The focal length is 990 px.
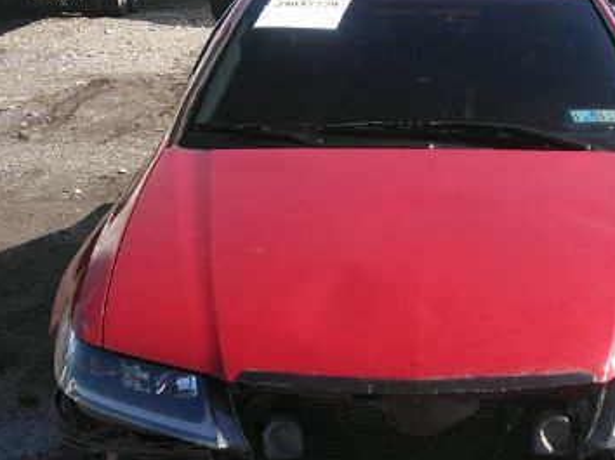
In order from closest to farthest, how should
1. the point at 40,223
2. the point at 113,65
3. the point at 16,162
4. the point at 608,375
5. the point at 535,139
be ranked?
the point at 608,375, the point at 535,139, the point at 40,223, the point at 16,162, the point at 113,65

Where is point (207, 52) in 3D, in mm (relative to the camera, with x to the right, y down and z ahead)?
(-381, -694, 4046)

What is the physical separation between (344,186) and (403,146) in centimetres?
36

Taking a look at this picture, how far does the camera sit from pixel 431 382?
2.34 metres

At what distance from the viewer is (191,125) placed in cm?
364

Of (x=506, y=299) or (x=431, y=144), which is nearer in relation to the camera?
(x=506, y=299)

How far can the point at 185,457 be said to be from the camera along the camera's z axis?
2486 mm

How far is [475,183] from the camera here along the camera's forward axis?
3086 millimetres

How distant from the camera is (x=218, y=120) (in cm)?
362

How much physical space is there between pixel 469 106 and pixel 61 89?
8.83 m

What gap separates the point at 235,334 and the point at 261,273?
25cm

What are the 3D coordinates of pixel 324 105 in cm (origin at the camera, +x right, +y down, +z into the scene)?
(7, -45, 361)

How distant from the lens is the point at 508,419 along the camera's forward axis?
7.81 ft

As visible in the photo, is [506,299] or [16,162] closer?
[506,299]

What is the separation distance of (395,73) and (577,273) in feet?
4.40

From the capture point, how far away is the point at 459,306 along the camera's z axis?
251 centimetres

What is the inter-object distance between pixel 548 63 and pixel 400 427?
1.83 meters

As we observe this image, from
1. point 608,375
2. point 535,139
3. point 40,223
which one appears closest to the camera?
point 608,375

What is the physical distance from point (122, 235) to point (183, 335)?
2.00ft

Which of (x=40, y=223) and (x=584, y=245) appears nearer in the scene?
(x=584, y=245)

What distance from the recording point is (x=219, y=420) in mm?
2461

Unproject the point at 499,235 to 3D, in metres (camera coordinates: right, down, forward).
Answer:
(0.55, 0.01, 2.79)

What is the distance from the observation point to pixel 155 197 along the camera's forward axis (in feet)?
10.6
